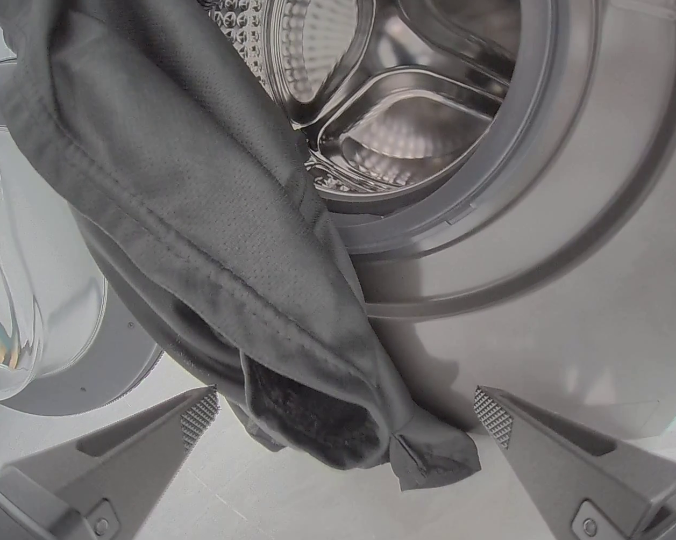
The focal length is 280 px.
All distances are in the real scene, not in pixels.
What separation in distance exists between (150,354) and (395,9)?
1.851 ft

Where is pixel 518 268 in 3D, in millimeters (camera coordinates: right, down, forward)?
(121, 1, 168)

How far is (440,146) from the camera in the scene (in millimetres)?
409

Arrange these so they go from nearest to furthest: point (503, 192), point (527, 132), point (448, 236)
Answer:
1. point (527, 132)
2. point (503, 192)
3. point (448, 236)

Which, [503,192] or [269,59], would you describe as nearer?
[503,192]

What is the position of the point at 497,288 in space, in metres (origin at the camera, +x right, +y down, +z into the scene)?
(0.114, 0.015, 0.184)

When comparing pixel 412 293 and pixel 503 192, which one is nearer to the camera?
pixel 503 192

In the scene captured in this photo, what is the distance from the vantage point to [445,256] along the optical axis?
0.626ft

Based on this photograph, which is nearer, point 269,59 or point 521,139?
point 521,139

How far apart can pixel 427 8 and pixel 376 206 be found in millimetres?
308

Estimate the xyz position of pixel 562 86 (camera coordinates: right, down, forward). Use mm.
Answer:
(111, -88, 95)

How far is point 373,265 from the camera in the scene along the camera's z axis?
22.7 centimetres

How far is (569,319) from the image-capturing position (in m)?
0.17

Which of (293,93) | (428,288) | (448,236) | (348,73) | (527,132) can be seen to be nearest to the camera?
(527,132)

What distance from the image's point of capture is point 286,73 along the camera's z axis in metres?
0.44

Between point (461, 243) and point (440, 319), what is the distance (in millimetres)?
75

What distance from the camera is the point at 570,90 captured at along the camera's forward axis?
94mm

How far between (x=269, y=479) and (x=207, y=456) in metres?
0.16

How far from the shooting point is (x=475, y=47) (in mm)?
287

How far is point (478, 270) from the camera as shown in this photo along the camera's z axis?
185 millimetres

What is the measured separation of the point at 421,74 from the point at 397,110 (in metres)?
0.07

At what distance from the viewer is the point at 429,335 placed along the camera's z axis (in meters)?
0.24

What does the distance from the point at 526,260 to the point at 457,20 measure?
13.90 inches
